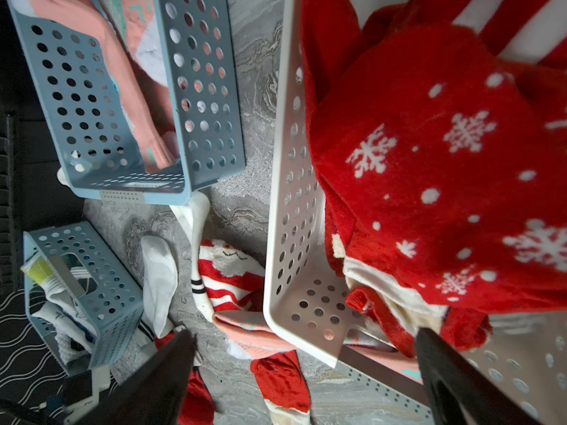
[request] Camera frame question: should the TCP go up or down to point at the light blue basket near (97, 149)?
[reply] Up.
[request] In this picture, the light blue basket near (97, 149) is left of the gripper or right?
[reply] Left.
[request] Estimate the camera's range to the light blue basket near (97, 149).
[reply] 11.7 inches.
